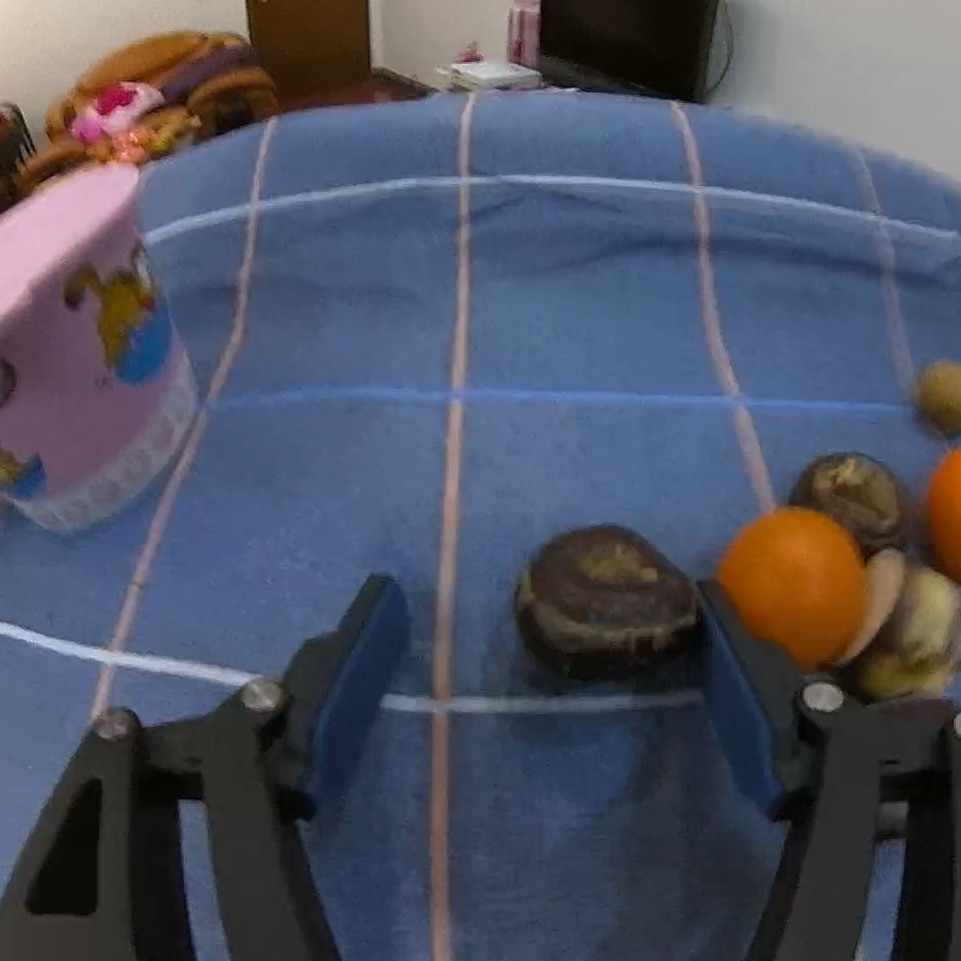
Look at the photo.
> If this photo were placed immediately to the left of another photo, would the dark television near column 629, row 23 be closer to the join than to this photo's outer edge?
yes
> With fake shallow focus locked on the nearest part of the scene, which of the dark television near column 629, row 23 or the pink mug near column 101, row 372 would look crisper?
the pink mug
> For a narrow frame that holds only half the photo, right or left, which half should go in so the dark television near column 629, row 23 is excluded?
left
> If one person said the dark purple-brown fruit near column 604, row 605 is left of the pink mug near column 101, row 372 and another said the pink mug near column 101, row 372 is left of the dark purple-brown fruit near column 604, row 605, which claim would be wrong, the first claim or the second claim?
the first claim
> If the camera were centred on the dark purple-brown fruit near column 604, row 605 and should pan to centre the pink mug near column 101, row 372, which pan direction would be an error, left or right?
right
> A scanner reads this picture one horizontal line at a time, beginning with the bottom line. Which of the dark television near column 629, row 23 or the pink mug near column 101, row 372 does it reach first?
the pink mug
